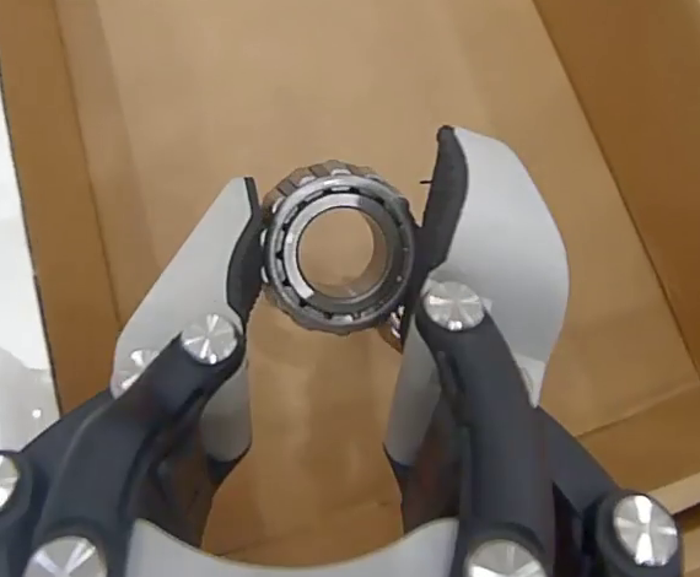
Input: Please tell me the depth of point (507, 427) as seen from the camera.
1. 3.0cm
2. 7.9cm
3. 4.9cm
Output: 2.
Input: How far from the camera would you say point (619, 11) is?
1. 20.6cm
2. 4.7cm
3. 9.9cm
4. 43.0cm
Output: 1.
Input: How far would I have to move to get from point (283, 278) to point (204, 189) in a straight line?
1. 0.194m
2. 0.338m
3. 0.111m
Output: 3.
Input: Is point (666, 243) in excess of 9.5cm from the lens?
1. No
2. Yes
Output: 2.
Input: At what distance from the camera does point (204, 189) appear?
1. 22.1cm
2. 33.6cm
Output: 1.
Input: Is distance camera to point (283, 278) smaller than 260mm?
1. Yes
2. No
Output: 1.
